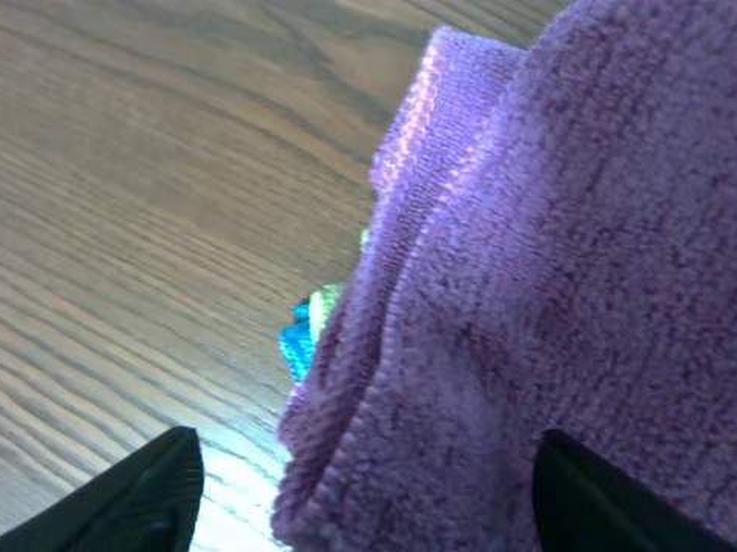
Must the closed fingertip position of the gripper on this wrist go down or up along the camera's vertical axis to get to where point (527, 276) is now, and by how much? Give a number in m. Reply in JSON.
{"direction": "up", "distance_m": 0.034}

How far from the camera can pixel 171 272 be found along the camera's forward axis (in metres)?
0.24

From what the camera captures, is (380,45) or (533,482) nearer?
(533,482)

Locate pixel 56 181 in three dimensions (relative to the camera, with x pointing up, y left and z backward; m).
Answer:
(0.048, 0.160, -0.252)

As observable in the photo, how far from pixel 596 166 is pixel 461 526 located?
0.07 metres

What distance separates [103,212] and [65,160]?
3.6cm

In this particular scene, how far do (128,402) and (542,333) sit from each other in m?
0.21

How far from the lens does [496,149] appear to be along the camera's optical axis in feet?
0.34

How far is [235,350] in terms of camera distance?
0.772 feet

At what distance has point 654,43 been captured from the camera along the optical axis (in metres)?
0.10

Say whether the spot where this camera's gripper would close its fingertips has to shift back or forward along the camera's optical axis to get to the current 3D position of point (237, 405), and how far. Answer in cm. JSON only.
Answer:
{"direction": "forward", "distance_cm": 13.6}

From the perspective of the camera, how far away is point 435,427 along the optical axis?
89mm

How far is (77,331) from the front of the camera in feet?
0.79

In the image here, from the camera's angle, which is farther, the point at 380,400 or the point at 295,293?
the point at 295,293

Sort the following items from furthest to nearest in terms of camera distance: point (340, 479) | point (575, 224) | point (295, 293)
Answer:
point (295, 293) → point (575, 224) → point (340, 479)

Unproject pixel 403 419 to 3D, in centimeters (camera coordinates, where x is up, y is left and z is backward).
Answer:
(-2.5, -0.6, -8.6)

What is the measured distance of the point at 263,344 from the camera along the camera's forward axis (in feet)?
0.77

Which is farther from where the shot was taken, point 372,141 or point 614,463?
point 372,141

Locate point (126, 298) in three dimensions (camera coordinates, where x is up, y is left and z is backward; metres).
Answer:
(-0.011, 0.118, -0.242)

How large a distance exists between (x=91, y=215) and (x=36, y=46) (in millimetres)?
101

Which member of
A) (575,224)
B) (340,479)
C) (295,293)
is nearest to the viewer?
(340,479)

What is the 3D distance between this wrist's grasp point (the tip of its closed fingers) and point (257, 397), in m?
0.15

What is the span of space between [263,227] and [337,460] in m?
0.17

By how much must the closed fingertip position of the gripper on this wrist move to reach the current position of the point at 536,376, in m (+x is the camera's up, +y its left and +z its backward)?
(0.013, -0.036, -0.008)

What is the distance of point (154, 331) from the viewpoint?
0.24 meters

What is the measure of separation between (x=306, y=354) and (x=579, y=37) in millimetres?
144

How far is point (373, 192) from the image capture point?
24.0 cm
